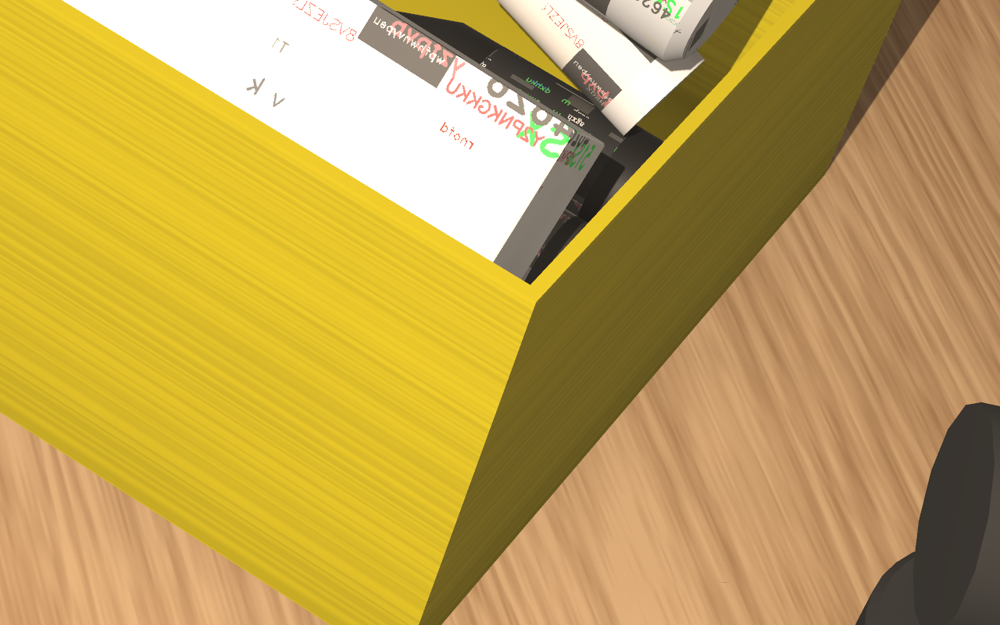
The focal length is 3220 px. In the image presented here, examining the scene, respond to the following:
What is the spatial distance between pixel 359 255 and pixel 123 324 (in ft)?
0.444

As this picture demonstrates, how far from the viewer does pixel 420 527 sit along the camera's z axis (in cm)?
124.8

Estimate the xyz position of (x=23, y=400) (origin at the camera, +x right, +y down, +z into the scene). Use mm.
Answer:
(-197, 36, 1332)

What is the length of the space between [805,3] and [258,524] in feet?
1.001

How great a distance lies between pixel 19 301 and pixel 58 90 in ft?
0.383

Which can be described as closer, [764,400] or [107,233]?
[107,233]

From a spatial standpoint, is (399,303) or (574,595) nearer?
(399,303)

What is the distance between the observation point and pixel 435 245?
1.159 m

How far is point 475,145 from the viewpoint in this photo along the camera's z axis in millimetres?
1277

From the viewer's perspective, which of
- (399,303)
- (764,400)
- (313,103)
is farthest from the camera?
(764,400)

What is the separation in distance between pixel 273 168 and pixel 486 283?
0.092m

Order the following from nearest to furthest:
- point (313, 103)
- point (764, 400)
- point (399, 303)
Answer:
point (399, 303) < point (313, 103) < point (764, 400)

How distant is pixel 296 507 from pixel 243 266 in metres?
0.114

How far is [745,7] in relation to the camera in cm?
153.7

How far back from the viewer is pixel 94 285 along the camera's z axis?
1.268 meters

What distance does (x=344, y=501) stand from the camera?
126.3cm

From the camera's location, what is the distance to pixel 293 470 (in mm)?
1268

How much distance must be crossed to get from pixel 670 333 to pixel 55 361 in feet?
0.938

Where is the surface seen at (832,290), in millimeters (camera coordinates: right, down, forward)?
(157, -11, 1520)

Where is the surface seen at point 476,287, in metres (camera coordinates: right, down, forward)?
(-0.009, -0.009, 1.160)

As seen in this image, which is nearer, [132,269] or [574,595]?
[132,269]

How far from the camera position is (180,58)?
4.271 ft

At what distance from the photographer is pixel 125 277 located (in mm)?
1256
